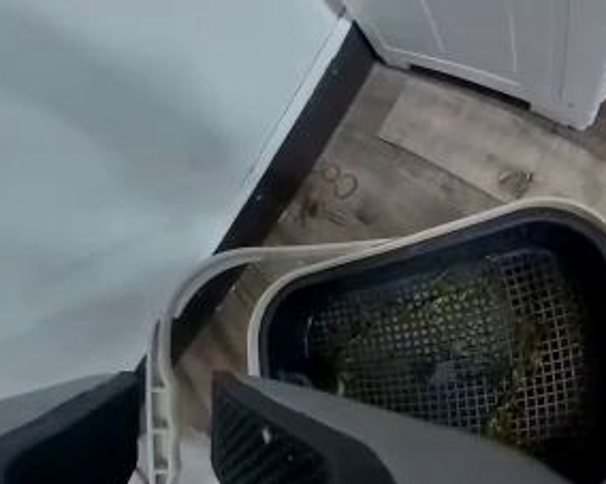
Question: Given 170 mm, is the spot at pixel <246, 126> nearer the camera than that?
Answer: No

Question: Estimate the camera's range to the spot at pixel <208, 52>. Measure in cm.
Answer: 27.6 cm

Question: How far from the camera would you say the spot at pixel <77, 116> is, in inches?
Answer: 8.6 in

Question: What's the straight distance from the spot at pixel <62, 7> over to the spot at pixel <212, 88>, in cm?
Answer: 16.5 cm

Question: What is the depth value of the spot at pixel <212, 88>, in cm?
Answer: 30.3 cm

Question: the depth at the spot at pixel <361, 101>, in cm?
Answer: 44.4 cm

